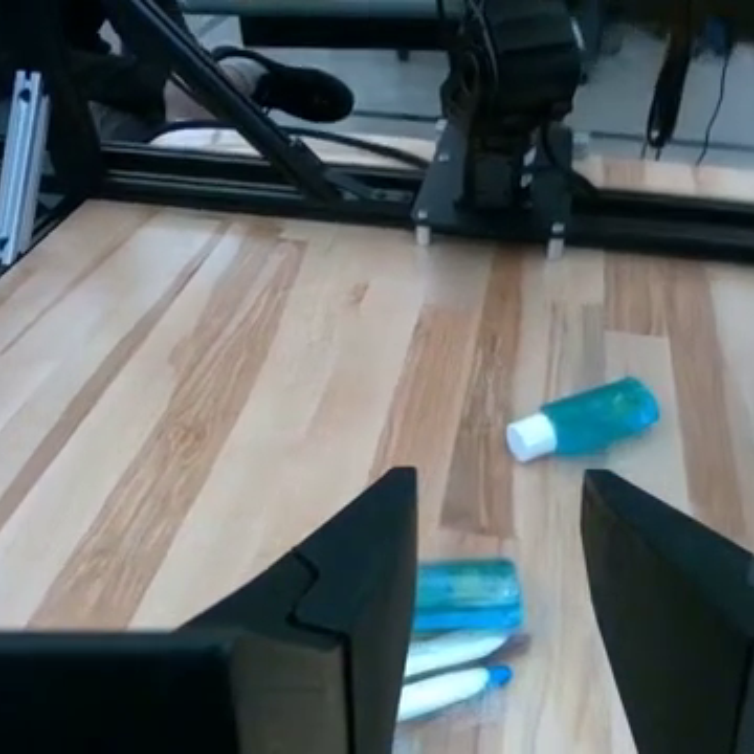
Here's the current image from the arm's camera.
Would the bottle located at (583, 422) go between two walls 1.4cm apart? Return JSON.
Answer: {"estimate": false}
